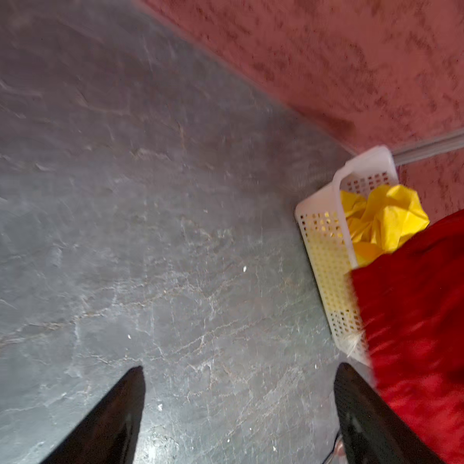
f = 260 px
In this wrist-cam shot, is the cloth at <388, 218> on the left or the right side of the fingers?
right

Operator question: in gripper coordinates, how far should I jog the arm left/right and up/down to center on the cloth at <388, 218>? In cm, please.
25.6 cm to the right; 9.3 cm down

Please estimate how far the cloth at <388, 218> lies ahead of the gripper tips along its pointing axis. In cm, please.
~33.9 cm

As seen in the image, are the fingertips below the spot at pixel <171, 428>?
no

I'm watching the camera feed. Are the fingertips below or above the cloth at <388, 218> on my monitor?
below

